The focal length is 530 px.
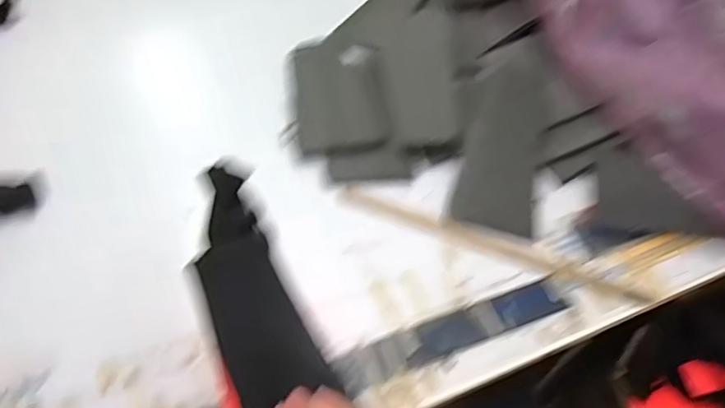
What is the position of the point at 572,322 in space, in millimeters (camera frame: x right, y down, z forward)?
(209, 118, 526)

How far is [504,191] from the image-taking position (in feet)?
1.976

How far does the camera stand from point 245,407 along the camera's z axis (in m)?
0.429

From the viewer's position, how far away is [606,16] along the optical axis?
2.004 feet

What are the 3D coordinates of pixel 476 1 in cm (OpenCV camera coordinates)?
(16.8, -29.9, 78.0)

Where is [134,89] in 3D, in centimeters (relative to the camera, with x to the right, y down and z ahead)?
(-32.9, -16.5, 76.2)

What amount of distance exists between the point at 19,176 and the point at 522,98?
0.583m

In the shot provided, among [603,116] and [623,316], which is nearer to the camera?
[623,316]

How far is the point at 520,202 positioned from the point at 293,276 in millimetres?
270

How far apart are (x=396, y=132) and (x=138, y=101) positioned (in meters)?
0.372

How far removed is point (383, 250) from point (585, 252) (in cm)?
21.9

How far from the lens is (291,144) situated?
647mm

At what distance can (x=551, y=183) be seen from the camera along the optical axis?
0.622 meters

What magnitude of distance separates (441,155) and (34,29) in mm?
647

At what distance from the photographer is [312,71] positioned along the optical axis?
71.3 centimetres

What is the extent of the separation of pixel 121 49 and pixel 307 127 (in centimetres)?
38.9

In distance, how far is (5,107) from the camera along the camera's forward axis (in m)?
0.679

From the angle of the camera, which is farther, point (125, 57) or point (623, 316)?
point (125, 57)

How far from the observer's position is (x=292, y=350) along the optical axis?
0.454 metres

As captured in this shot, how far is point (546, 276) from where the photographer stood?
21.89 inches

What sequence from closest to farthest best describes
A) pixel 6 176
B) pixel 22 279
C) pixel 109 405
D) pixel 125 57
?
1. pixel 109 405
2. pixel 22 279
3. pixel 6 176
4. pixel 125 57

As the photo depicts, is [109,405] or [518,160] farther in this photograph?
[518,160]

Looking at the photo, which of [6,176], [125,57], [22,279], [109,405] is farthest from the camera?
[125,57]
